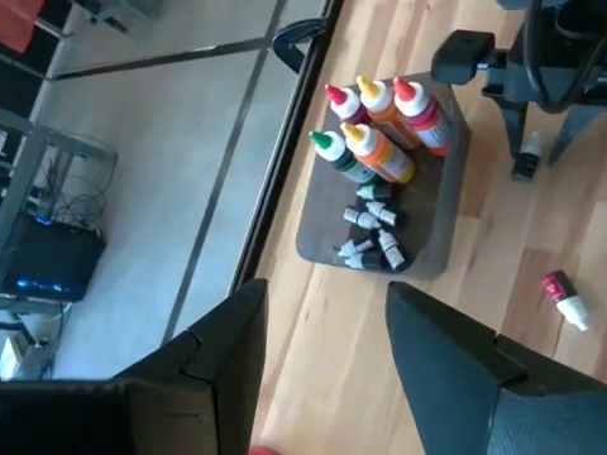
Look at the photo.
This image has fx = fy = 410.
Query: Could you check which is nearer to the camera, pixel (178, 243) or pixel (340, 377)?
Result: Out of pixel (178, 243) and pixel (340, 377), closest to the camera is pixel (340, 377).
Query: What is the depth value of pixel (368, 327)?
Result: The estimated depth of pixel (368, 327) from the camera is 1.5 ft.
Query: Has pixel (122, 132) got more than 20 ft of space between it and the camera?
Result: No.
